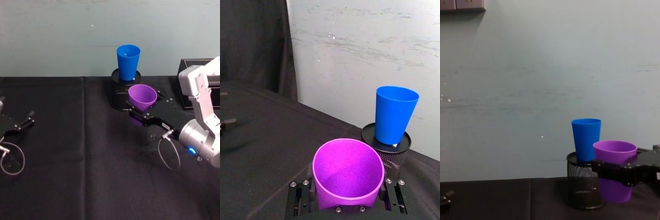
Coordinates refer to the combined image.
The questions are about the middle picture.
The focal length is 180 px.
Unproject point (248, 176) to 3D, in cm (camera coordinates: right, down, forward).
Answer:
(-15.6, 12.7, 34.3)

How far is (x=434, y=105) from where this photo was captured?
61.0cm

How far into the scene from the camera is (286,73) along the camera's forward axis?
962mm

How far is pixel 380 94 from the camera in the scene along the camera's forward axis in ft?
0.955

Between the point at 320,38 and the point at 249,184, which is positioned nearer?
the point at 249,184

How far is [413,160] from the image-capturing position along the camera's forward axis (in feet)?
1.285

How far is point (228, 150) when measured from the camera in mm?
405

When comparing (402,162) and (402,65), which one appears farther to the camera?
(402,65)

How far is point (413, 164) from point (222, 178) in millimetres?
381

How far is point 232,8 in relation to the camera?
0.686 meters

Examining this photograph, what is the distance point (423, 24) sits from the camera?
1.795 ft

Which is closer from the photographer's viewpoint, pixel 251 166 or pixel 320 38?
pixel 251 166

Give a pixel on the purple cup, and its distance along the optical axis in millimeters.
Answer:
(348,169), 170 millimeters

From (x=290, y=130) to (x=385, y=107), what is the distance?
292mm

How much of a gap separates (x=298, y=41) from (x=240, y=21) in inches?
11.25

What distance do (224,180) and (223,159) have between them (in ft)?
0.197

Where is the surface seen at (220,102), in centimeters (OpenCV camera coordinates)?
(-36.7, -2.4, 60.6)

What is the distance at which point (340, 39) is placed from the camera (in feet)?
2.491
